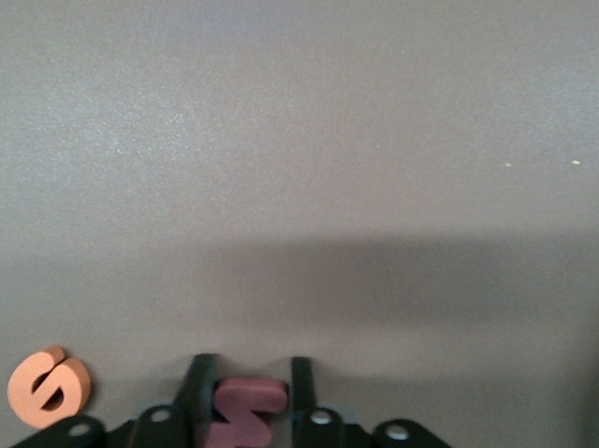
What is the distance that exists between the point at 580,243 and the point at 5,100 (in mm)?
210

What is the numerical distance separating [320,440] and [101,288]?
3.76 inches

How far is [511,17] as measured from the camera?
155 mm

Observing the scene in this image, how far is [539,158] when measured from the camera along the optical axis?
6.19 inches

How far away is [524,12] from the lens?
0.508 feet

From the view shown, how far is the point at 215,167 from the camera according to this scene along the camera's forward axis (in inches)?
6.11

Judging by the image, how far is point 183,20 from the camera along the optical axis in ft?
0.501

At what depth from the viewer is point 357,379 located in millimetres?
160

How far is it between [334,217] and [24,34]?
0.417 ft

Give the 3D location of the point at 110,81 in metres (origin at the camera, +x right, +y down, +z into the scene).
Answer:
(-0.067, -0.050, 0.153)

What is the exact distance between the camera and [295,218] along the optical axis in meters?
0.157

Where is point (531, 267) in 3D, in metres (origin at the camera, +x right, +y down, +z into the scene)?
(0.082, 0.015, 0.159)

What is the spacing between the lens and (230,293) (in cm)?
15.7

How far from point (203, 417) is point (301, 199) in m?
0.078

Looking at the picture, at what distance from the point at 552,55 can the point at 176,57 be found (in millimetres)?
131

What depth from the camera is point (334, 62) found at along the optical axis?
15.4 centimetres

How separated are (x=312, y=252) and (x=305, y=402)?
0.051 m

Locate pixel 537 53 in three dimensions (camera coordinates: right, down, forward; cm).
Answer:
(8.2, -5.9, 15.6)
